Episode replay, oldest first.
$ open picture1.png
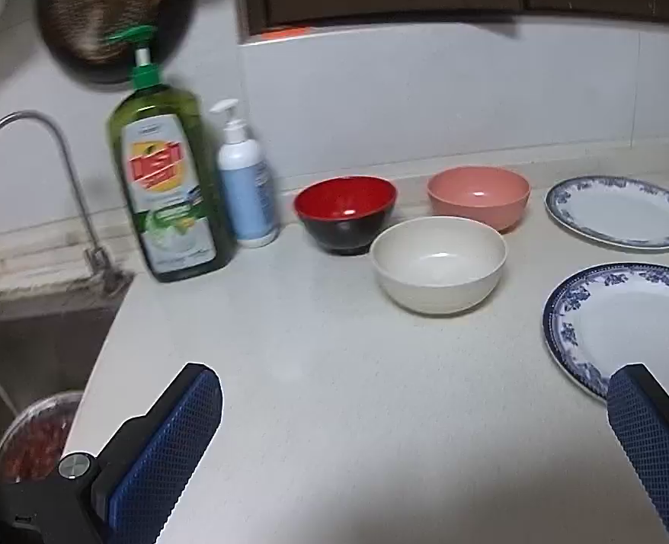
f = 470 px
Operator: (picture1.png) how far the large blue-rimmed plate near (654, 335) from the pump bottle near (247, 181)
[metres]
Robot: 0.42 m.
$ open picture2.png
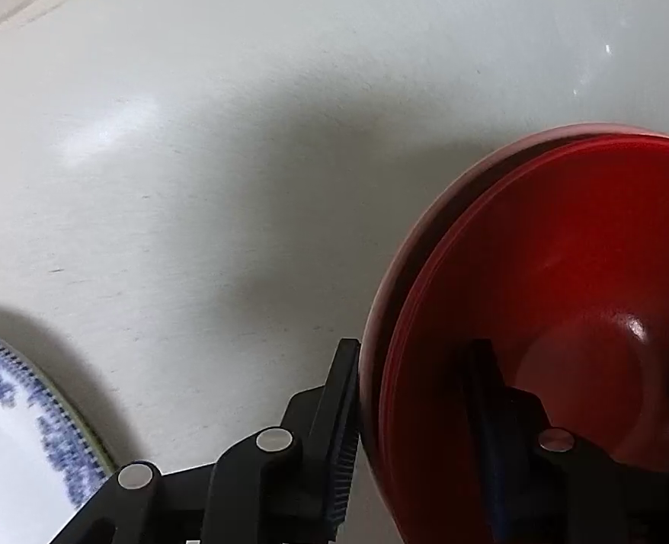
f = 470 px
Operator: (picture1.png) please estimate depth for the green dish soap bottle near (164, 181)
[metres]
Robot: 0.44 m.
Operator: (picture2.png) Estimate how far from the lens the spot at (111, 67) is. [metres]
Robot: 0.23 m.
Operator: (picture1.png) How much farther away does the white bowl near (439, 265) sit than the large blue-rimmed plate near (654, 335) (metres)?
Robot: 0.12 m.
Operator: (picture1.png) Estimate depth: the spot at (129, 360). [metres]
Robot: 0.40 m.
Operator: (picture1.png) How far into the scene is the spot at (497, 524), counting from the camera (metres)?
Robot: 0.22 m.
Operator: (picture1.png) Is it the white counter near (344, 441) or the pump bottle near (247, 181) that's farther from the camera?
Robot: The pump bottle.
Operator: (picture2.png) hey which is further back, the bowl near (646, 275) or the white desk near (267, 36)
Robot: The white desk.
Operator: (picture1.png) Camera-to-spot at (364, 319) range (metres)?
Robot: 0.40 m.
